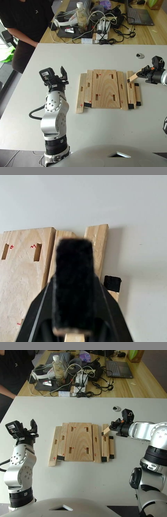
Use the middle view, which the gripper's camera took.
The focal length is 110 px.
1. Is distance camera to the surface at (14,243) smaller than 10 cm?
No
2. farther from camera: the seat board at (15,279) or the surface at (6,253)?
The surface at (6,253)
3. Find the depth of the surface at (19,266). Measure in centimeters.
Approx. 20.0 cm
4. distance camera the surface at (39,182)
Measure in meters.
Approx. 0.301 m
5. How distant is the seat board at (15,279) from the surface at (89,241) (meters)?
Approx. 0.190 m
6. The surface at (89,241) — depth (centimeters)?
Approx. 7.2 cm
